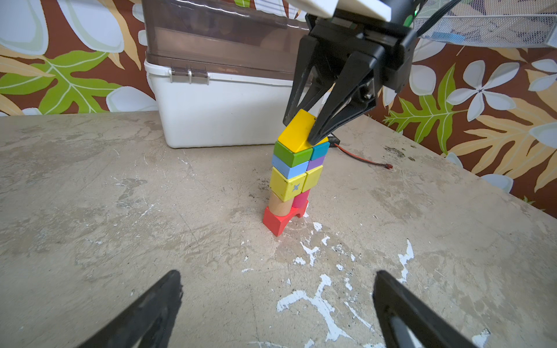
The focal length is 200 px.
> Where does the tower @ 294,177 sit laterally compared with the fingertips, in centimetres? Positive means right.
2.1
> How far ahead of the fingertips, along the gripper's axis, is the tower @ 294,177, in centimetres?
12.9
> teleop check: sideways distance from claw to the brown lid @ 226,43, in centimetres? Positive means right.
-7.3
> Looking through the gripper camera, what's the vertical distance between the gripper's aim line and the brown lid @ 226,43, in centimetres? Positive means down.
-11.7
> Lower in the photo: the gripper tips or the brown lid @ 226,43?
the gripper tips
